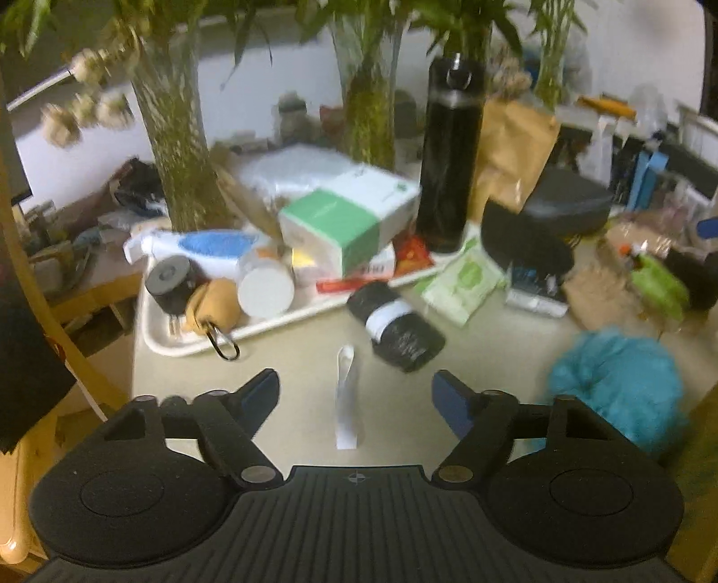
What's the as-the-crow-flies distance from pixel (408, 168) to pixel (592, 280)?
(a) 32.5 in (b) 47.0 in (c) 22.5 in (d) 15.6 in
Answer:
(d)
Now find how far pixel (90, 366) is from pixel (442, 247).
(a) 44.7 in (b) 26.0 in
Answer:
(b)
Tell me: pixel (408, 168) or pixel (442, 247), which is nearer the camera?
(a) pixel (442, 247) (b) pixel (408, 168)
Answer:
(a)
